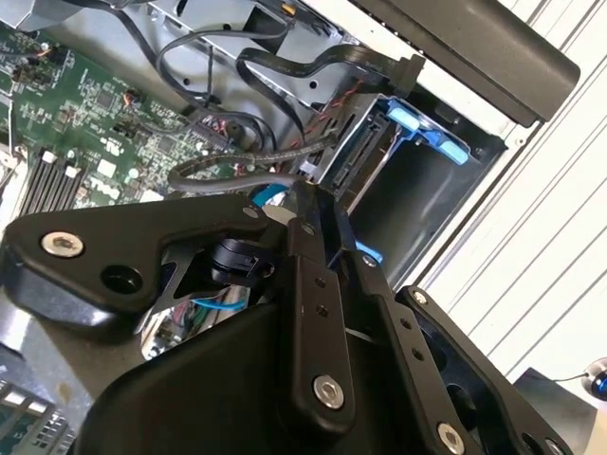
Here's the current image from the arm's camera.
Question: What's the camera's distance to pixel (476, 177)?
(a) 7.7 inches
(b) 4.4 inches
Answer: (a)

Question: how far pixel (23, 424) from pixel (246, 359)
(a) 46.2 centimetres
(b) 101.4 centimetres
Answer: (a)

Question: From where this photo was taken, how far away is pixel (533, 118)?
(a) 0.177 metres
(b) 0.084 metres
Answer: (a)

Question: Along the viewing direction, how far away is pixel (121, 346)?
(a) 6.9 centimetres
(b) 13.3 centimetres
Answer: (a)

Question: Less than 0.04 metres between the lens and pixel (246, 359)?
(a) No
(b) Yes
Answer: (a)

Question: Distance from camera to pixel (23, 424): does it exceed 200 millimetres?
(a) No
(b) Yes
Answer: (b)

